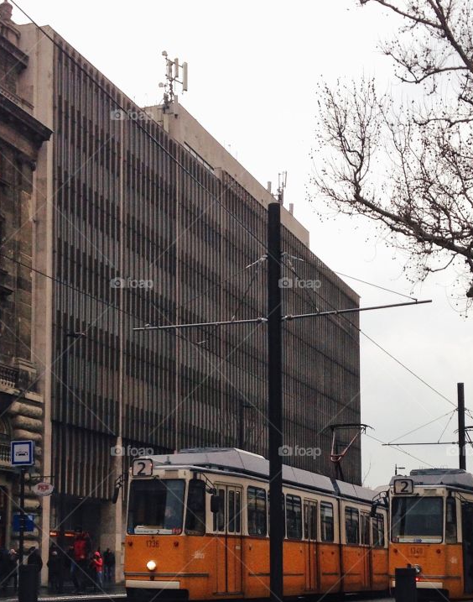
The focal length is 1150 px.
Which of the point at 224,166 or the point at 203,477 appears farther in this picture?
the point at 224,166

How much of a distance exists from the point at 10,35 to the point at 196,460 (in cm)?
2618

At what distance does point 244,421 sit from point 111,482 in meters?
21.6

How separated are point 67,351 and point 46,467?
6.17m

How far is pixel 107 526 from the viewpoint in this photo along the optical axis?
52.3 metres

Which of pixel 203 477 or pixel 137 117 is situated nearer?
pixel 203 477

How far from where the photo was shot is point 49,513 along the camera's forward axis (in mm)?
42860

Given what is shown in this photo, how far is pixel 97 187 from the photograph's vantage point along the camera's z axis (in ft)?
176

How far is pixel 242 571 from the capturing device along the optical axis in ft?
74.2

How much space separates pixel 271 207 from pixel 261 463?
210 inches

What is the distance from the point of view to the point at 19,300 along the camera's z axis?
127 feet

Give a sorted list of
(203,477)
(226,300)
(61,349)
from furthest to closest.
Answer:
(226,300)
(61,349)
(203,477)

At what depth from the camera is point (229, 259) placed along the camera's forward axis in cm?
7121

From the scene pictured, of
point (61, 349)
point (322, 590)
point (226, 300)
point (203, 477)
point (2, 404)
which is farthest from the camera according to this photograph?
point (226, 300)

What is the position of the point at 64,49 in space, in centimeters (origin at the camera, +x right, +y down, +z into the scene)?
(-740, -1076, 5082)

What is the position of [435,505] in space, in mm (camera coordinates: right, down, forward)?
(4424, 4540, 25252)

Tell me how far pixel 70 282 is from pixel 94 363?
162 inches

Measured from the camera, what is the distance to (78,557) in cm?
3373

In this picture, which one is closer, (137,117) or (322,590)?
(322,590)

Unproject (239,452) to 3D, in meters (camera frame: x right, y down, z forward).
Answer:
(0.06, 3.04, 22.98)

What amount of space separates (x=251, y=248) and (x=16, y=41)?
33.1 meters

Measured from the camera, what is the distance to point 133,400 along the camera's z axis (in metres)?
56.1

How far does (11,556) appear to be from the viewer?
3353cm
